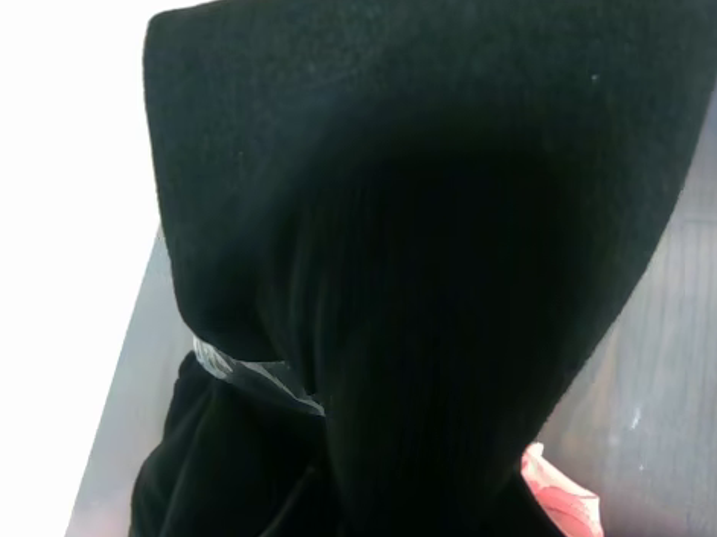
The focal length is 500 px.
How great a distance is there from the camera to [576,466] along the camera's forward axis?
7.02 inches

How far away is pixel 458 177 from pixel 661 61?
0.031 metres

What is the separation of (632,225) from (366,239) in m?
0.037

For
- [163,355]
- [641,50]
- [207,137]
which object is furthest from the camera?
[163,355]

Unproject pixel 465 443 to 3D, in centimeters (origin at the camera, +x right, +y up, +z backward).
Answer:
(1.5, -2.4, -6.7)

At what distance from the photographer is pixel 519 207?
67 mm

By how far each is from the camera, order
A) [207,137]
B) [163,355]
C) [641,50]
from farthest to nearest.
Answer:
[163,355] > [207,137] > [641,50]

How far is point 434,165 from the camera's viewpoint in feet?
0.224

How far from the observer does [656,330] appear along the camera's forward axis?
0.174 meters

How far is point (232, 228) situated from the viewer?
0.085m

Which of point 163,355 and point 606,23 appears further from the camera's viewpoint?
point 163,355

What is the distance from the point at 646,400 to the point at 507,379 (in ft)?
0.445

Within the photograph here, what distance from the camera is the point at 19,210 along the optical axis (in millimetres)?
342

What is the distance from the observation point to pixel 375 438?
6.8cm

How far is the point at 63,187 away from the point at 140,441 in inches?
7.31

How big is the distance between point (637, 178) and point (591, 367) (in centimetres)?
13.9

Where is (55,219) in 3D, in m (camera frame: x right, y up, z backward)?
(-0.210, 0.034, -0.359)

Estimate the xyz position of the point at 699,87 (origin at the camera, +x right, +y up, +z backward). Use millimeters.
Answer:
(47, 25, -64)

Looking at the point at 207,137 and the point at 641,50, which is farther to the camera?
the point at 207,137

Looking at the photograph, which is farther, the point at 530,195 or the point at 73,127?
the point at 73,127

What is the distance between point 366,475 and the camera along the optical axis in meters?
0.069

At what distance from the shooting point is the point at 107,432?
1.228 ft

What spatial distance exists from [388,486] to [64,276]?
14.50 inches
